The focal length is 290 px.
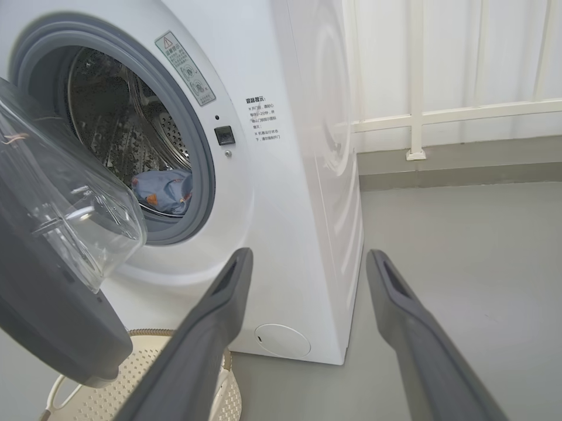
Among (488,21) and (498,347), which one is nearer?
(498,347)

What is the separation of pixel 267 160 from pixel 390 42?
866 millimetres

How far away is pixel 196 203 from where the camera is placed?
1.363 ft

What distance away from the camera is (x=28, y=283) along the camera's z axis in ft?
0.614

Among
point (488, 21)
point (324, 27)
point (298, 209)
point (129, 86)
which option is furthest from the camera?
point (488, 21)

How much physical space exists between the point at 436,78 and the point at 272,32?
3.031 feet

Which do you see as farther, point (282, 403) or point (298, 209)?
point (282, 403)

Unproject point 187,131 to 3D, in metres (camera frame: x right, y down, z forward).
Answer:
(-0.113, -0.097, 0.354)

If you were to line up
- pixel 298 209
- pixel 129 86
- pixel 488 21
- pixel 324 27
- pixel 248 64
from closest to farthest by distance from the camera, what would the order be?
1. pixel 248 64
2. pixel 298 209
3. pixel 324 27
4. pixel 129 86
5. pixel 488 21

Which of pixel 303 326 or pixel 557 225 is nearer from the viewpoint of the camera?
pixel 303 326

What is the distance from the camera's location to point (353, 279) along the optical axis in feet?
1.866

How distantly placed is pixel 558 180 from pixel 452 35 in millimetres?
568

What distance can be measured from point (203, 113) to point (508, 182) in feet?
3.199

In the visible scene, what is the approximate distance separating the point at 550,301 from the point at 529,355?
13.9cm

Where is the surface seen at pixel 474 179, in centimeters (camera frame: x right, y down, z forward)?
(64.2, -10.3, 90.1)

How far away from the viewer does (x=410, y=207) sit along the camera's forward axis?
0.879 m

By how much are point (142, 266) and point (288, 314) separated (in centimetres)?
28.3

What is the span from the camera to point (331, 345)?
0.455 meters

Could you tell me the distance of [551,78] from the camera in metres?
0.832

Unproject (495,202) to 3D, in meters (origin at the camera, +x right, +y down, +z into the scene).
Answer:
(0.639, -0.026, 0.803)

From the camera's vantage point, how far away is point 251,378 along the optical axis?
524mm

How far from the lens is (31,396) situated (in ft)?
2.093

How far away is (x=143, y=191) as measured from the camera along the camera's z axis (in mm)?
537
